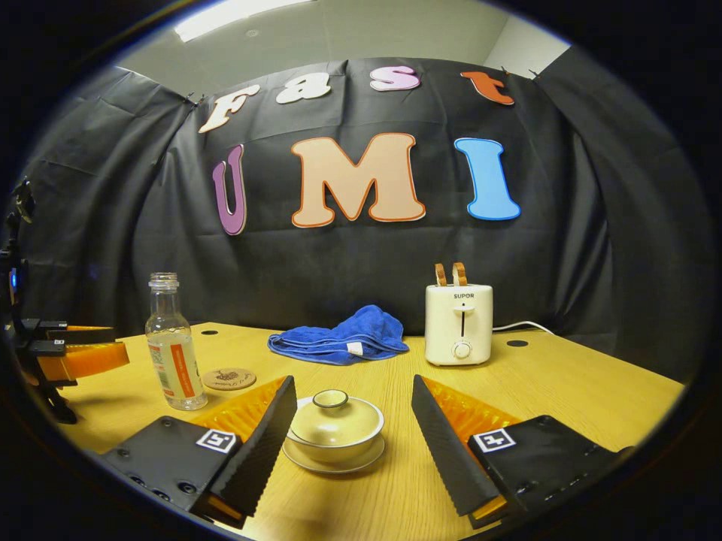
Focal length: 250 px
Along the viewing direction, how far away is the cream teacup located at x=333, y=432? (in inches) approximately 5.5 in
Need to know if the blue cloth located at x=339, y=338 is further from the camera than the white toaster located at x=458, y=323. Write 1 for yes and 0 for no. 1
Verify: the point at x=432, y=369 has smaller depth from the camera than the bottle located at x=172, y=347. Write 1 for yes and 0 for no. 0
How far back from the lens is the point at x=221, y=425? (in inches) approximately 2.9 in
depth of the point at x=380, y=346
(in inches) approximately 21.3 in
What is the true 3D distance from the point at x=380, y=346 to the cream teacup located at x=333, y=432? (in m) approximately 0.413 m
